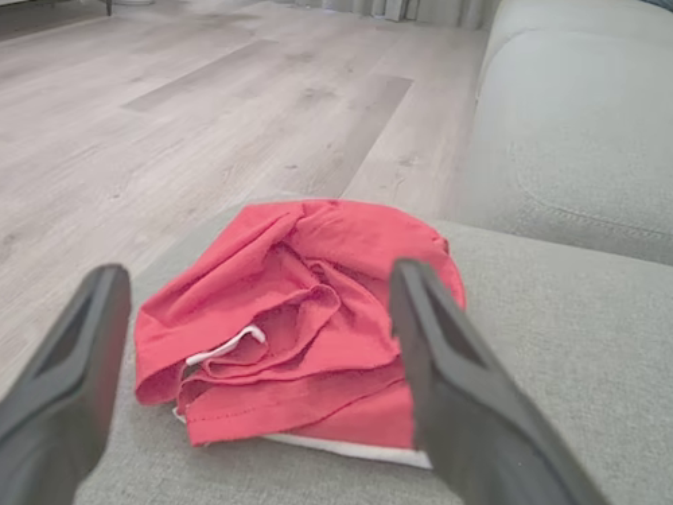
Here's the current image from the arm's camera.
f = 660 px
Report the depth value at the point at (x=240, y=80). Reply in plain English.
Along the camera's viewing axis, the point at (x=240, y=80) is 225 centimeters out.
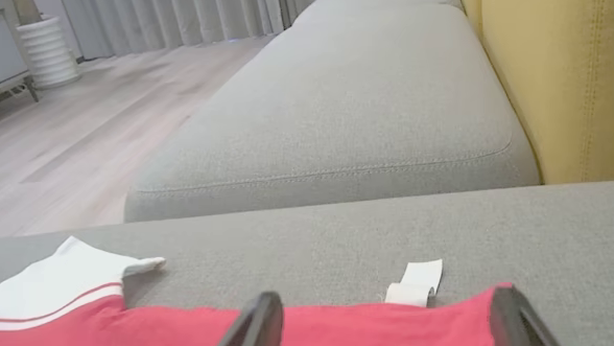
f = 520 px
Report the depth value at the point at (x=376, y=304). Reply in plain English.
Along the camera's viewing axis, the point at (x=376, y=304) is 30 centimeters out.
